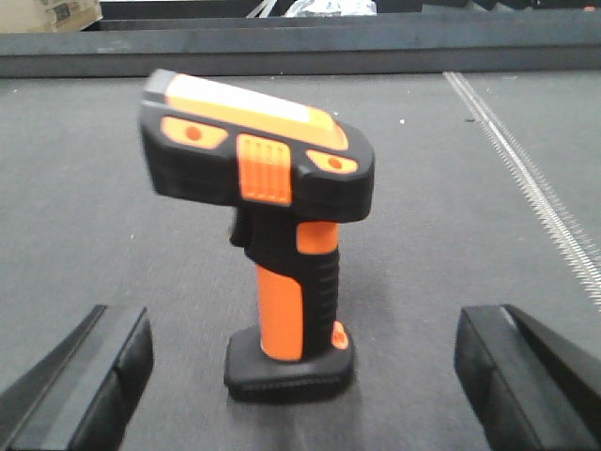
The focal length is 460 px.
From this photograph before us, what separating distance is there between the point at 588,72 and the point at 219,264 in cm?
69.3

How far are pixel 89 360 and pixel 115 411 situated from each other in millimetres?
12

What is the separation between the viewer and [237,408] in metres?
0.28

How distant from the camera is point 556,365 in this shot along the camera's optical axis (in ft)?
0.28

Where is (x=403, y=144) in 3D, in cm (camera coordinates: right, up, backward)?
(12.8, 8.2, -56.5)

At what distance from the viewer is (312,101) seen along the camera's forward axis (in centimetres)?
69.7

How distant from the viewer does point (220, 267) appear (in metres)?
0.38

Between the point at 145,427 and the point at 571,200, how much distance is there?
1.356ft

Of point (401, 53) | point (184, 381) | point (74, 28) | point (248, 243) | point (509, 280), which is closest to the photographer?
point (248, 243)

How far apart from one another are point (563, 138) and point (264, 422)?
1.608 ft

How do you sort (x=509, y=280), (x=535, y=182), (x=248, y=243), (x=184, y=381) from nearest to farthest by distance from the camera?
(x=248, y=243) → (x=184, y=381) → (x=509, y=280) → (x=535, y=182)

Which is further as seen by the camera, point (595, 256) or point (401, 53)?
point (401, 53)

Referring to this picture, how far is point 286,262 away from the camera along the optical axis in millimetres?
230

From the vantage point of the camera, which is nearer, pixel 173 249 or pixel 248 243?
pixel 248 243

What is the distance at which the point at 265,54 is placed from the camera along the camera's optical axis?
2.587ft

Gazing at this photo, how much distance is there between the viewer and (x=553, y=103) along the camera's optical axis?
0.65m

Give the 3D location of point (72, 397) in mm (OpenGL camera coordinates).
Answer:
(-39, -32, -81)

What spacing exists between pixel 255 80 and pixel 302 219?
0.62 metres

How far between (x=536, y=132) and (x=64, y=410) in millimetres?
613

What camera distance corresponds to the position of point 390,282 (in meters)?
0.36

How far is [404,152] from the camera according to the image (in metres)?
0.55

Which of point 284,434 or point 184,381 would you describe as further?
point 184,381

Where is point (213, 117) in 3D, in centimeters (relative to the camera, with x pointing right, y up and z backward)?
(-3.3, 3.7, -18.6)
